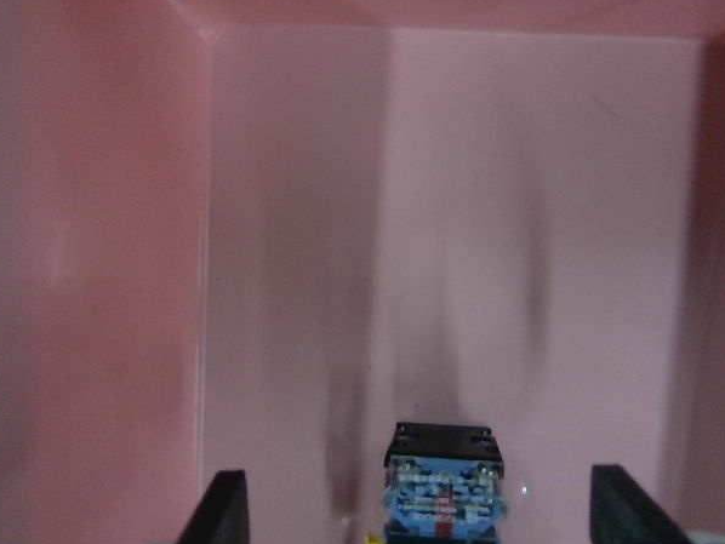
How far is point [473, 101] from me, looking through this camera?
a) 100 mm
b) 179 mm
b

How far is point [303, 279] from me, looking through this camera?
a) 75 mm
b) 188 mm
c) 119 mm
b

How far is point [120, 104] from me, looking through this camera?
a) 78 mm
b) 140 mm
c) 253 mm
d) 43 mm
b

